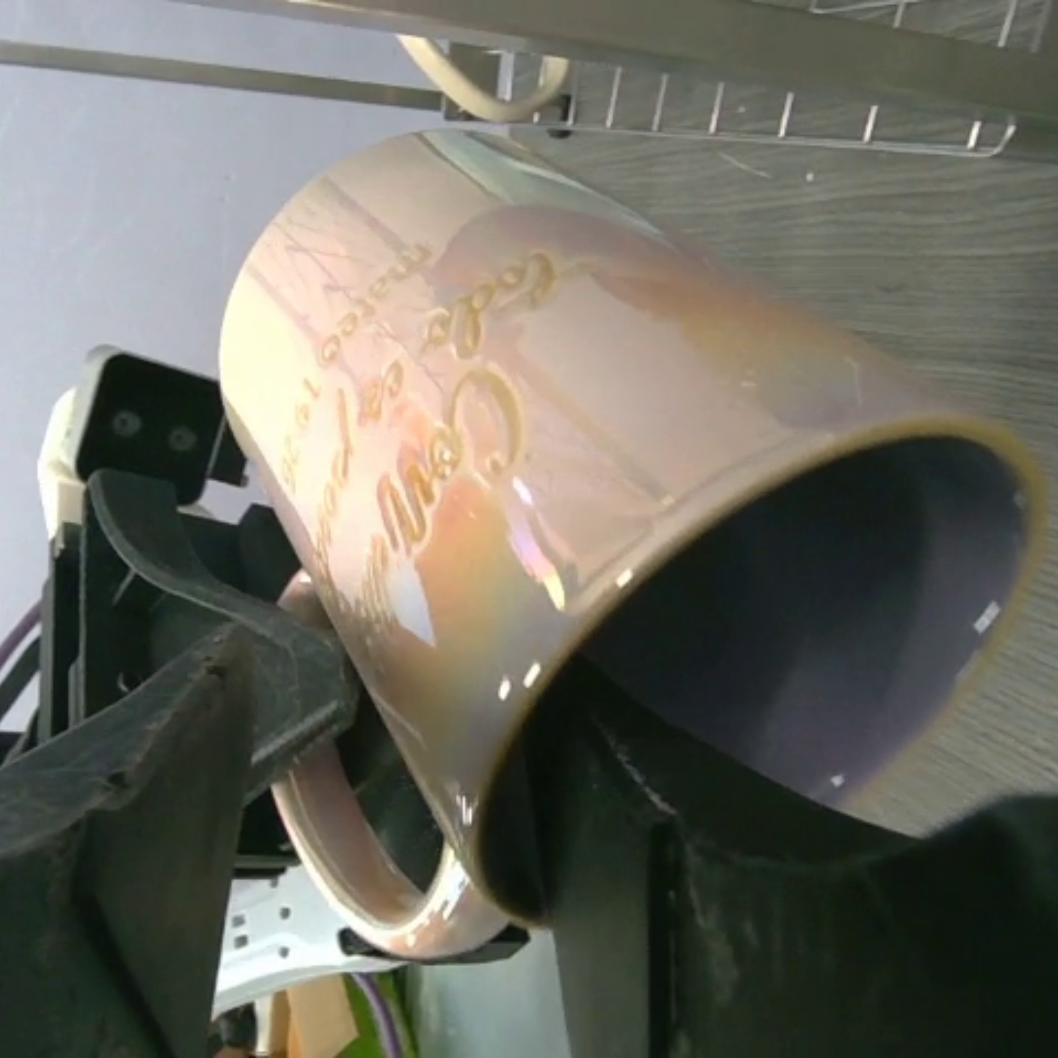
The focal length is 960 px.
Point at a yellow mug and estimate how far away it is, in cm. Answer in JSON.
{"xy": [594, 461], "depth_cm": 10.7}
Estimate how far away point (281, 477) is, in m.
0.16
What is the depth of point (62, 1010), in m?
0.07
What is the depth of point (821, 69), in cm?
15.7
